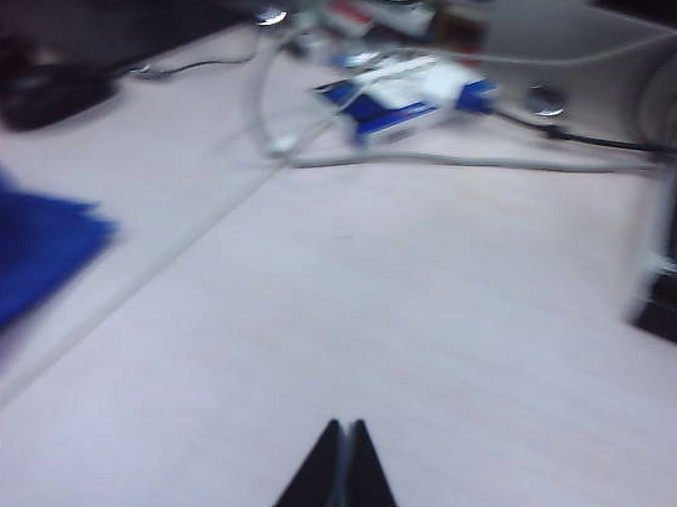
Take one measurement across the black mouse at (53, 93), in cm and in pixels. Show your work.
Real size ≈ 5.3 cm
Opposite edges: (42, 66), (63, 118)
Size in the image = √((63 − 42)² + (118 − 66)²) = 56 px
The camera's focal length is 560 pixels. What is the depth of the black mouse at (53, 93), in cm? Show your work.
Depth = focal length × real size / size in the image = 560 × 5.3 / 56 = 53.0 cm
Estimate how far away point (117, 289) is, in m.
0.39
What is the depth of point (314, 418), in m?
0.34
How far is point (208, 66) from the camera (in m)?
0.64
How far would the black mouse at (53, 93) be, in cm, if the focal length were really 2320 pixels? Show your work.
Depth = focal length × real size / size in the image = 2320 × 5.3 / 56 = 219.6 cm
